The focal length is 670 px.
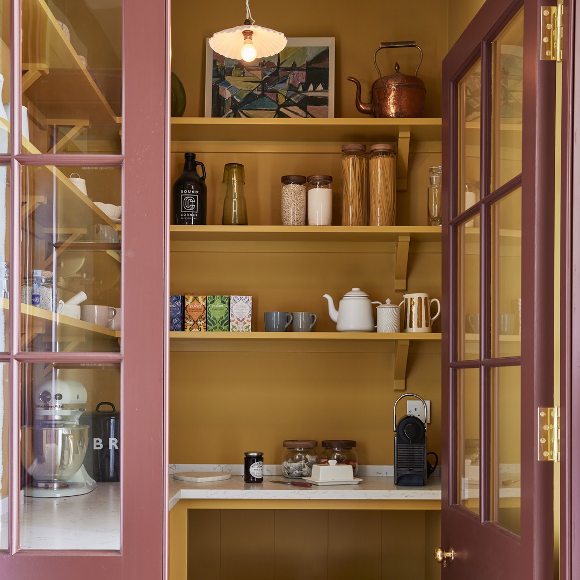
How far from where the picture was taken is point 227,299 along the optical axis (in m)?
2.75

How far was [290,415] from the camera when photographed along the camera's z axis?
2.89 metres

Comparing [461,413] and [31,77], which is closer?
[31,77]

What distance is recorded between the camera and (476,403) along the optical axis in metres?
1.64

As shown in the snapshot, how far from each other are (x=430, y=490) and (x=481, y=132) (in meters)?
1.37

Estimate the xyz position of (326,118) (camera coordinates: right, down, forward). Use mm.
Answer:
(152, -709, 2756)

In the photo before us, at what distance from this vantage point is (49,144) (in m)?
1.26

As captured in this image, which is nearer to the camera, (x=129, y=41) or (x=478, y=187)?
(x=129, y=41)

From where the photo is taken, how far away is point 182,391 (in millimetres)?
2910

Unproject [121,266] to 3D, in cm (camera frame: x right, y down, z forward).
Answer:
(-31, -4, 123)

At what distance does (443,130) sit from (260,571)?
1993mm

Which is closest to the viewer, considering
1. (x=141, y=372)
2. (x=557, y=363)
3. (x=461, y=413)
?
(x=141, y=372)

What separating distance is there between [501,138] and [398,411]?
5.21 feet

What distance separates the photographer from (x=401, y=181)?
2.88m

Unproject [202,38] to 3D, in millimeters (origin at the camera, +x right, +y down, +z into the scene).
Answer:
(-392, -1130, 2994)

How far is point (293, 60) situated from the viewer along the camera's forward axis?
2932 millimetres

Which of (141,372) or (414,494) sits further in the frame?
(414,494)

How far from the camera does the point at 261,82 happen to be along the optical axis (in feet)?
9.60

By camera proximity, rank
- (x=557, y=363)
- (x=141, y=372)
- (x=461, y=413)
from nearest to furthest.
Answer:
(x=141, y=372)
(x=557, y=363)
(x=461, y=413)

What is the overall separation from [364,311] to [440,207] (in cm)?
53

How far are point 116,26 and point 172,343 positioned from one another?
5.88 feet

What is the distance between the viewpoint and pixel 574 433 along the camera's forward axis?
1.22 m

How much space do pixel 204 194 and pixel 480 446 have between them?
1608 millimetres
